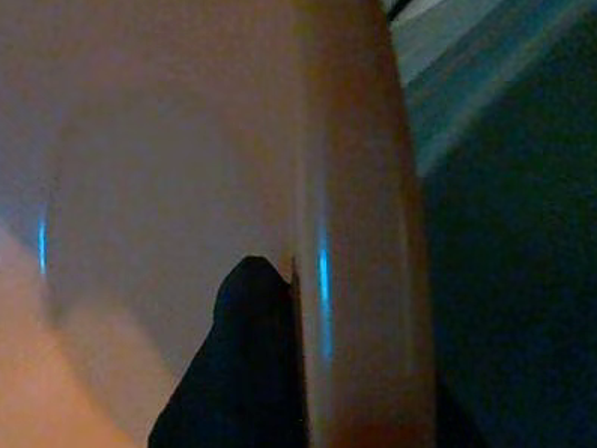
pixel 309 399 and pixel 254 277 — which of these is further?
pixel 254 277

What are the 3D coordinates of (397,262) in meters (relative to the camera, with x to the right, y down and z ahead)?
(0.009, 0.004, 0.058)

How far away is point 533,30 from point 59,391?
20.8 centimetres

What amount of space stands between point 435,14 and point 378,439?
28.2 centimetres

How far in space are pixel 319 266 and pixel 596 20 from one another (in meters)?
0.203

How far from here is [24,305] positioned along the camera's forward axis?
175mm

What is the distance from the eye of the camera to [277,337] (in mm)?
72

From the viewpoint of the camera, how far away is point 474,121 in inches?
9.44

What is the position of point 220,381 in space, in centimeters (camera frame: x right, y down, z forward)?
(-0.9, 1.8, 6.6)

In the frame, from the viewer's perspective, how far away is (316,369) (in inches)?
2.27

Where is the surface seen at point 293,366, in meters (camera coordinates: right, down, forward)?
(-0.001, 0.016, 0.069)

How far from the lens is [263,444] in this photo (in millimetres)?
60

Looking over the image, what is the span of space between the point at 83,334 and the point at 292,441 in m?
0.123

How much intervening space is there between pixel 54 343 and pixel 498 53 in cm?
19.4

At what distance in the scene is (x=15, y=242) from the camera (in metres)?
0.174

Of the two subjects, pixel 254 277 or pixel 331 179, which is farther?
pixel 254 277

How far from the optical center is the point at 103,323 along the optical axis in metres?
0.164

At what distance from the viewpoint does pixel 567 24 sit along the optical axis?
220 millimetres

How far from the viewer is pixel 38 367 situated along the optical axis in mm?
172

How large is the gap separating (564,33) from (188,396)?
0.207 m

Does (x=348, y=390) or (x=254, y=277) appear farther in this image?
(x=254, y=277)
